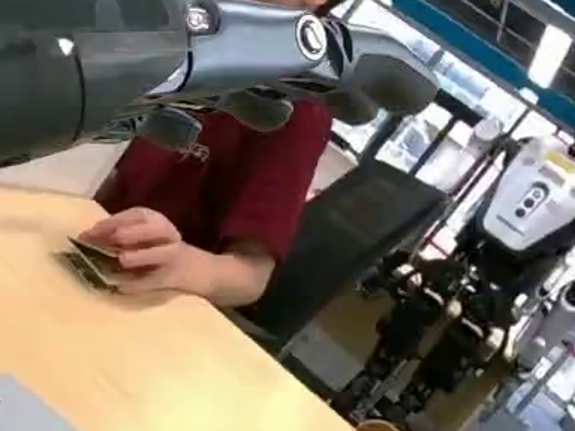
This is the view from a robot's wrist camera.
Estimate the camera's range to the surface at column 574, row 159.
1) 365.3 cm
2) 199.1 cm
2
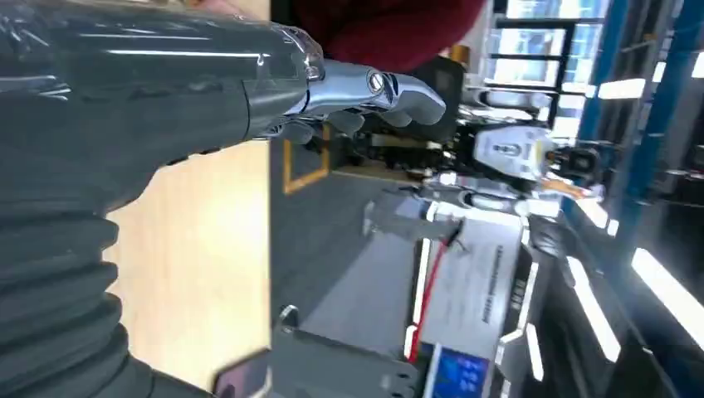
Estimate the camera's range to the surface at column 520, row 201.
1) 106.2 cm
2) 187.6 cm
2
